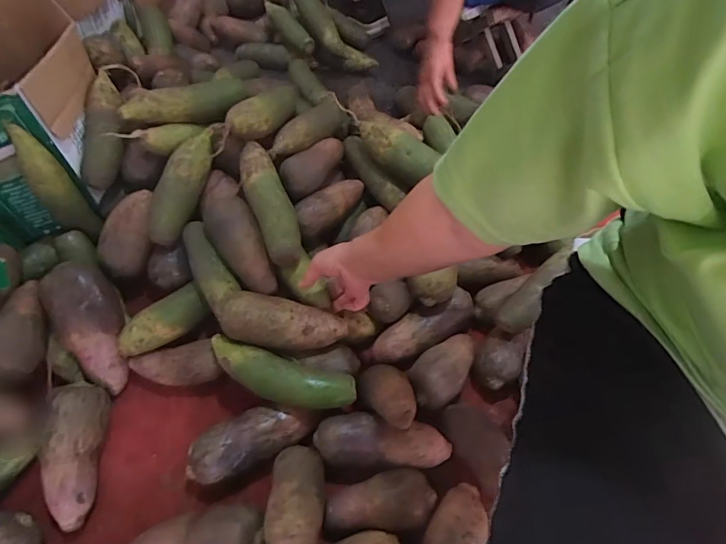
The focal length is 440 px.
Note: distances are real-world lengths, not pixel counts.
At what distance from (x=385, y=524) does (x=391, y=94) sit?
955 millimetres

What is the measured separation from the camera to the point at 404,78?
1.13m

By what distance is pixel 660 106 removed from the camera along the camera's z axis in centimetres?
17.6

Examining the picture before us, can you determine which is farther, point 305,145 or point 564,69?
point 305,145

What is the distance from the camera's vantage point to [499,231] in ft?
1.05

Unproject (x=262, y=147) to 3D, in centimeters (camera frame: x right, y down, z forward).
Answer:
(-16.0, -19.8, 70.1)

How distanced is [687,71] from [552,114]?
0.07 metres

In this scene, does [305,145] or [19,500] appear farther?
[305,145]

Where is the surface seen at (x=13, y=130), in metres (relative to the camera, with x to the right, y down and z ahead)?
(-0.477, -0.193, 0.601)

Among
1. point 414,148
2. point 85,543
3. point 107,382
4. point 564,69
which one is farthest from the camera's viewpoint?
point 414,148

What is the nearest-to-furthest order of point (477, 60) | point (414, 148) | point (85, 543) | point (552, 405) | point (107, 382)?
point (552, 405) → point (85, 543) → point (107, 382) → point (414, 148) → point (477, 60)

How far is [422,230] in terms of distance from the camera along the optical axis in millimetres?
402

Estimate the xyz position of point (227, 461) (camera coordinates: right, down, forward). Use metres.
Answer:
(-0.166, 0.233, 0.542)

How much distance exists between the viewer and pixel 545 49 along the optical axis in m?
0.23

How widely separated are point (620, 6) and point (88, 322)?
66.6 cm

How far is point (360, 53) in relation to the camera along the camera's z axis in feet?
3.55

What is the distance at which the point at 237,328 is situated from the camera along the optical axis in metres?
0.57

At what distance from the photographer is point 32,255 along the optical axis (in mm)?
700

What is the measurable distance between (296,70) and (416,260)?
79.3 cm

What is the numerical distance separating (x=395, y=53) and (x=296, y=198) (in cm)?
64.3

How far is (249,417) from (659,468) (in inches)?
17.39

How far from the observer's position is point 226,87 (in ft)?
2.56

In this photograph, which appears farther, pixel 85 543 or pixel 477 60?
pixel 477 60
